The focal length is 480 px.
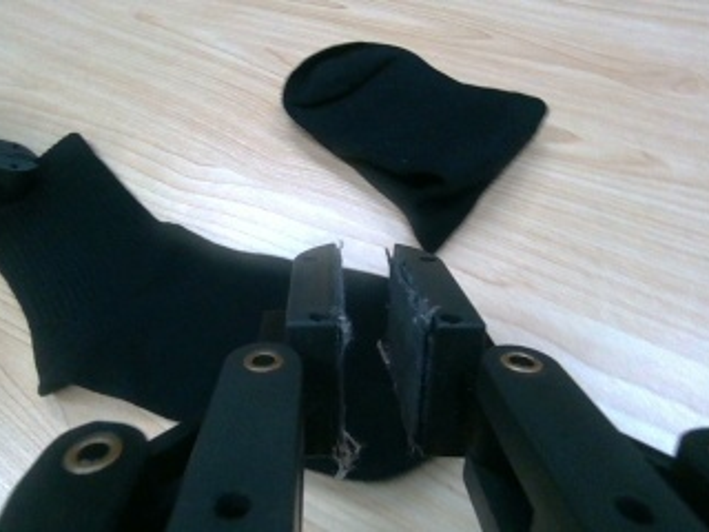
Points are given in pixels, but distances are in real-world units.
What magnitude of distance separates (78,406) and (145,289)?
0.183 feet

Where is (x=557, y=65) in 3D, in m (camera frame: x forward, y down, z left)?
(0.278, -0.112, -0.113)

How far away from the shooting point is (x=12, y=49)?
0.327 meters

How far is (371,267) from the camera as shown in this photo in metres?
0.216

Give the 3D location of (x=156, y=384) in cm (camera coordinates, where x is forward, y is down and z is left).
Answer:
(18.9, 4.8, 8.0)

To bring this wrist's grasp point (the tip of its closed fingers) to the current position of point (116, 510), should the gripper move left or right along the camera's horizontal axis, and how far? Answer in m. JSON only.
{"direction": "left", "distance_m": 0.024}

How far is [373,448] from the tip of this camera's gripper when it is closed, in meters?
0.080

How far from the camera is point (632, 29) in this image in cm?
28.8

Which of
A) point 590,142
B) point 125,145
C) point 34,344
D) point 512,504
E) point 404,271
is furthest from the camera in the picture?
point 125,145

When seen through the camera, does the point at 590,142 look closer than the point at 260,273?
No

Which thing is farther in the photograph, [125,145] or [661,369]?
[125,145]

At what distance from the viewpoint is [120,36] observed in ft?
1.068

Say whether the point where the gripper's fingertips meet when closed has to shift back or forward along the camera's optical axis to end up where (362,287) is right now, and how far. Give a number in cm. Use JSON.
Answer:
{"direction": "forward", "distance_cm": 9.3}

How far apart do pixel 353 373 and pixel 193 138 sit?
0.167 meters

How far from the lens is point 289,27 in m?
0.316

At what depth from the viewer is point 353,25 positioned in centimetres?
31.1

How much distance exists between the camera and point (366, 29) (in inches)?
12.13

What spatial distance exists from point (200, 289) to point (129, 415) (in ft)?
0.196

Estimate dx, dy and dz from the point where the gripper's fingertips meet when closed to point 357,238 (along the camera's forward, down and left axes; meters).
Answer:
(0.112, -0.019, -0.001)

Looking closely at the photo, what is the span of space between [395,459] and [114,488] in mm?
131

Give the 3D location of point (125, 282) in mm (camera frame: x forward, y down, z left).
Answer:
(215, 8, 106)

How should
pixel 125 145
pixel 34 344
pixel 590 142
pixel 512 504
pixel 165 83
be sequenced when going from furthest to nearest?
1. pixel 165 83
2. pixel 125 145
3. pixel 590 142
4. pixel 34 344
5. pixel 512 504

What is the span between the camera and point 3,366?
0.199m

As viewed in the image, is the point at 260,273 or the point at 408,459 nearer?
the point at 408,459

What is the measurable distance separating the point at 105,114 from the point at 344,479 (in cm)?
25.3

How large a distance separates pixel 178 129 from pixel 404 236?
5.82 inches

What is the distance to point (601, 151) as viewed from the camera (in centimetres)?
24.3
